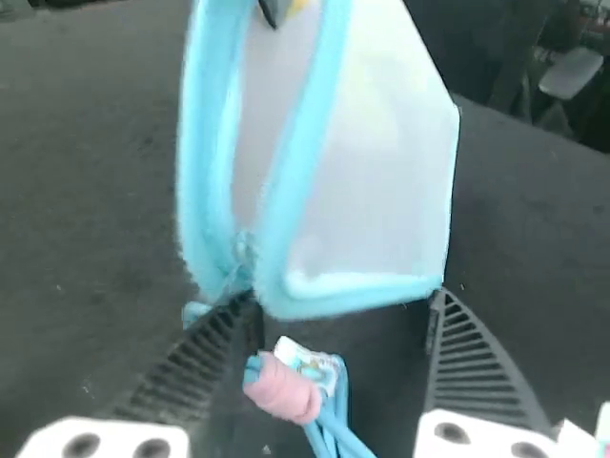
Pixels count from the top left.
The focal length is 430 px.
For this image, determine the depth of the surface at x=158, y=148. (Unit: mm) About 338 millimeters from the camera.
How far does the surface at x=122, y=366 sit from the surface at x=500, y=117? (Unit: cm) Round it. That's roughly 38 centimeters.
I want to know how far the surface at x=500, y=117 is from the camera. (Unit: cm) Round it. About 41 centimeters.
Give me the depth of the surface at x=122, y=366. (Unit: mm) Looks like 215 millimeters.
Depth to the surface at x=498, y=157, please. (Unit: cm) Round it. It's roughly 37 centimeters from the lens.
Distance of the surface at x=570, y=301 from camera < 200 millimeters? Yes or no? no
